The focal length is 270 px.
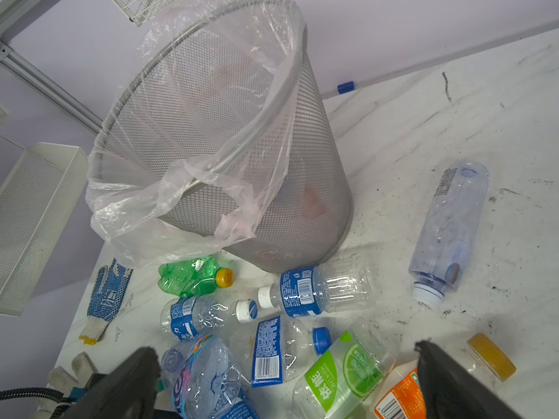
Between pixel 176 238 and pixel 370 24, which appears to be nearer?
pixel 176 238

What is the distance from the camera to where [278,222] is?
0.298 meters

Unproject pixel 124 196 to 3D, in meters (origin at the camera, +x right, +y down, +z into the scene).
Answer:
(-0.112, -0.009, 0.199)

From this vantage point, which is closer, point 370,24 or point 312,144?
point 312,144

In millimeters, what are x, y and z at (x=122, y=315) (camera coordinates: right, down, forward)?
(-332, 210, 587)

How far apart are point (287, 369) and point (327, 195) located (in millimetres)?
212

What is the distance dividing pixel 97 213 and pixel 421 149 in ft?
1.459

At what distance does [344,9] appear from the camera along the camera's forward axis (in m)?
0.473

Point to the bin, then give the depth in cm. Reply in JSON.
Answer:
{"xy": [299, 198], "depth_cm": 29.5}

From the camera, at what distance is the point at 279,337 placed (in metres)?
0.386

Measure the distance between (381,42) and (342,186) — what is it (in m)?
0.319

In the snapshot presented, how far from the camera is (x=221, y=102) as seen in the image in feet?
1.388

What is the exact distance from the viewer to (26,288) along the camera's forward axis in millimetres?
516

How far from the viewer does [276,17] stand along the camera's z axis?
0.289 metres

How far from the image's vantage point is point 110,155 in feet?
1.007

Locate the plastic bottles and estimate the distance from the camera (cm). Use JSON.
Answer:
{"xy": [319, 290], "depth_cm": 35.3}

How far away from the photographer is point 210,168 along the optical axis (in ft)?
0.620

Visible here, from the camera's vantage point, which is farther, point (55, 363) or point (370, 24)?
point (55, 363)

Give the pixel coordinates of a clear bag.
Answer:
(151, 220)

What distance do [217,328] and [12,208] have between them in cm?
53.4
